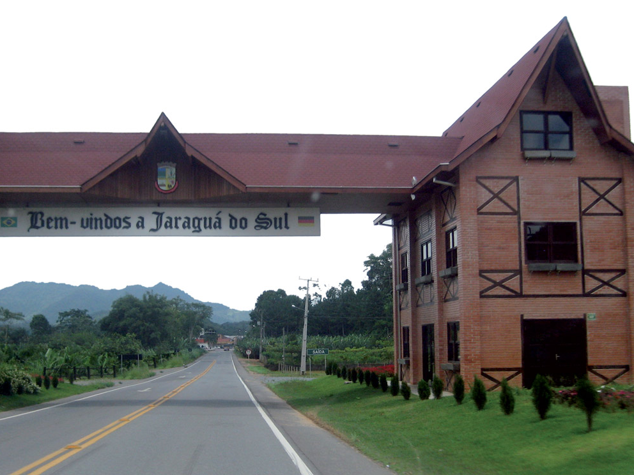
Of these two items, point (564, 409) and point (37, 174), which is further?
point (37, 174)

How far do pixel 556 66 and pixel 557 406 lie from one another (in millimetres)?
11701

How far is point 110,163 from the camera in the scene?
23.9 meters

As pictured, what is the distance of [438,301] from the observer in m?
23.1

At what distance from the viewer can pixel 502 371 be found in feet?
67.4

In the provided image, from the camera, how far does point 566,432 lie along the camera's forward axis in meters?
11.7

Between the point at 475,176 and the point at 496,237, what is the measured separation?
1.95 metres

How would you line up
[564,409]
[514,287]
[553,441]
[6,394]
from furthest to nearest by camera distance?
[6,394]
[514,287]
[564,409]
[553,441]

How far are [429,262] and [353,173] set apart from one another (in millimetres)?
4382

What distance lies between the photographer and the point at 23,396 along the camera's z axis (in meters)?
26.4

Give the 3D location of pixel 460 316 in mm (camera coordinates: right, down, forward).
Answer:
(4256, 2347, 20725)

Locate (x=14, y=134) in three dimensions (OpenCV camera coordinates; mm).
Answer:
(-10906, -3723, 24326)

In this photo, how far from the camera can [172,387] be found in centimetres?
4037

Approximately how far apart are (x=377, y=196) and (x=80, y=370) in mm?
41386

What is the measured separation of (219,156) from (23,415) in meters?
10.8

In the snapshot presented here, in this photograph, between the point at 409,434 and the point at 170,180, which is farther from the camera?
the point at 170,180

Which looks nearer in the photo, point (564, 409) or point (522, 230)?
point (564, 409)

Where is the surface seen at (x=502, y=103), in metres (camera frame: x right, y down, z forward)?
(5.92, -4.31, 22.40)

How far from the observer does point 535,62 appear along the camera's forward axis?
20.8 meters

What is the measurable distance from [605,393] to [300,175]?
1333cm

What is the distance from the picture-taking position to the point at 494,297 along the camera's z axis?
20.9 metres

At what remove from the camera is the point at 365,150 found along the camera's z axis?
25.4 metres

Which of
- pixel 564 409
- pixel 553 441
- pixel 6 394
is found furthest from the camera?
pixel 6 394
